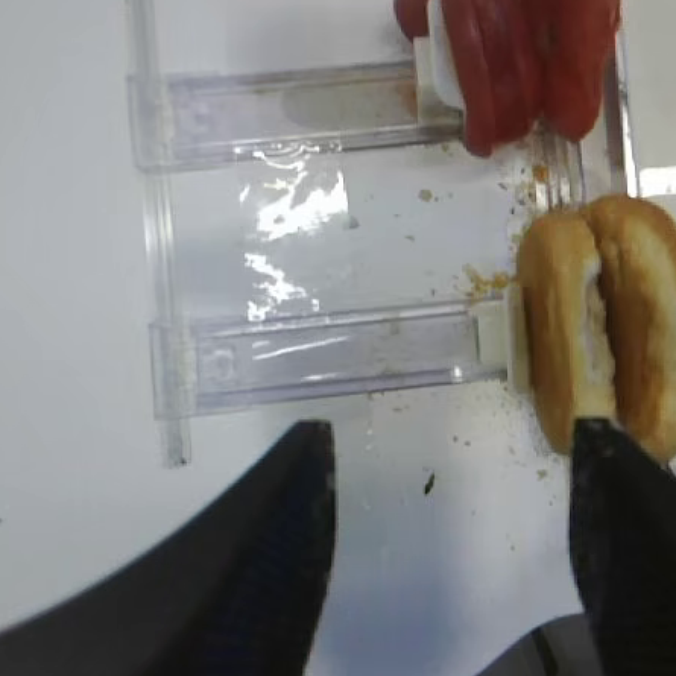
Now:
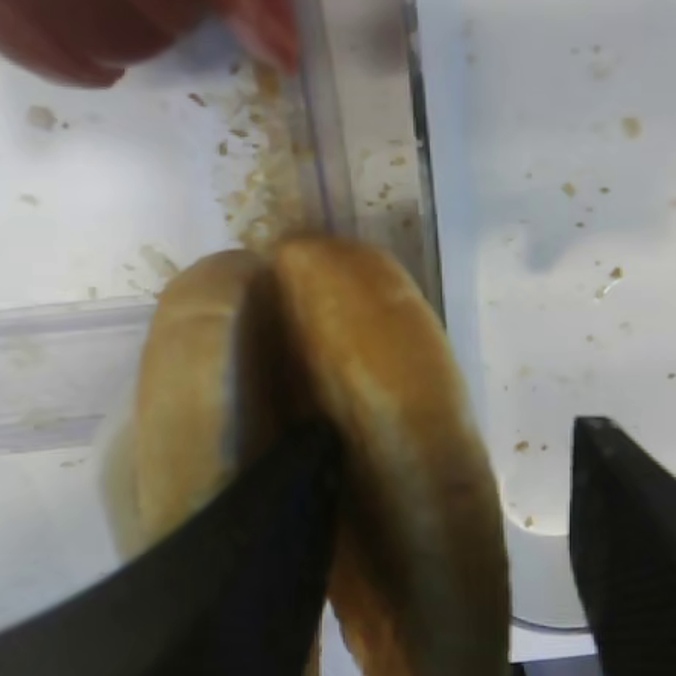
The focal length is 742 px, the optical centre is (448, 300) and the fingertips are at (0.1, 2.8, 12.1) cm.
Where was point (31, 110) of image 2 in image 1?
[421, 191]
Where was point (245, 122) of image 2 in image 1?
[524, 197]
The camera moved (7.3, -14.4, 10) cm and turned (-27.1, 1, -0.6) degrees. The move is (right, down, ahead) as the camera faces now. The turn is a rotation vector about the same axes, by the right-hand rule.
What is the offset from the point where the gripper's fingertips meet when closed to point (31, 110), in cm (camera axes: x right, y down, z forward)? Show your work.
Match in image 1: (421, 191)
Lens distortion: small
Corrected for the turn = (421, 191) rotated by (27.1, -1, 0.6) degrees = (404, -229)
Parallax in x = 404 - 31 = 373 px
Pixels from centre = 404 - 448 = -44 px
Depth = (focal length · move right - pixels from centre · move ahead) / parallax = (742 · 7.3 - (-44) · 10) / 373 = (5416.6 - (-440)) / 373 = 5856.6 / 373 = 15.7 cm
Right of the camera = (x - centre x) · depth / focal length = (31 - 448) · 15.7 / 742 = -8.8 cm
Down from the camera = (y - centre y) · depth / focal length = (110 - 300) · 15.7 / 742 = -4.0 cm
Offset = (right, down, depth) - fingertips = (-8.8, -4.0, 15.7) - (0.1, 2.8, 12.1) = (-8.9, -6.8, 3.6) cm
Would closing now pinch that exact spot? no
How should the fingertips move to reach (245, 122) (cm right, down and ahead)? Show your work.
Match in image 1: (524, 197)
Lens distortion: small
Corrected for the turn = (524, 197) rotated by (27.1, -1, 0.6) degrees = (529, -218)
Parallax in y = -218 - 122 = -340 px
Pixels from centre = -218 - 300 = -518 px
Depth = (focal length · move down - pixels from centre · move ahead) / parallax = (742 · (-14.4) - (-518) · 10) / (-340) = (-10684.8 - (-5180)) / (-340) = -5504.8 / (-340) = 16.2 cm
Right of the camera = (x - centre x) · depth / focal length = (245 - 448) · 16.2 / 742 = -4.4 cm
Down from the camera = (y - centre y) · depth / focal length = (122 - 300) · 16.2 / 742 = -3.9 cm
Offset = (right, down, depth) - fingertips = (-4.4, -3.9, 16.2) - (0.1, 2.8, 12.1) = (-4.5, -6.7, 4.1) cm
Would closing now pinch that exact spot? no
